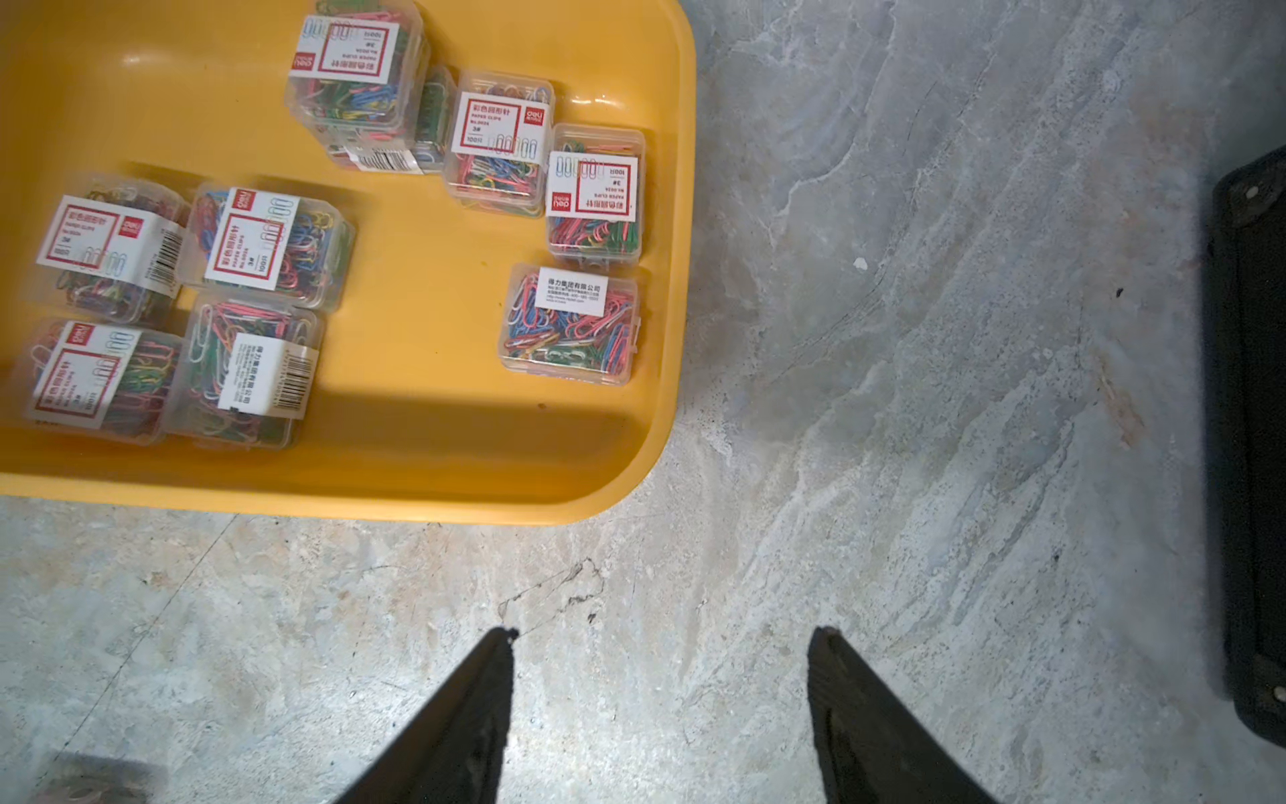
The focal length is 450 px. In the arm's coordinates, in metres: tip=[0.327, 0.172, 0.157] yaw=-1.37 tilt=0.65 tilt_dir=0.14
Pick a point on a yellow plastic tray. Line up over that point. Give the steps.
Yellow plastic tray: at (145, 90)
Spot straight below the gripper: (641, 554)
Gap right in the picture: about -0.293 m
Gap up in the picture: about 0.241 m
Picture right, in the arm's axes = (cos(yaw), sin(yaw)) = (cos(-1.37), sin(-1.37)) = (0.199, -0.980)
Picture up, in the arm's axes = (-sin(yaw), cos(yaw)) = (0.980, 0.199)
Move = gap right * picture right + gap up * picture up = -0.293 * (0.199, -0.980) + 0.241 * (0.980, 0.199) = (0.178, 0.335) m
Goal = tip + move = (0.327, 0.172) + (0.178, 0.335) = (0.505, 0.507) m
Length of the move = sqrt(0.178^2 + 0.335^2) = 0.379 m
Lined up before moving (within 0.02 m)? 0.379 >= 0.02, so no
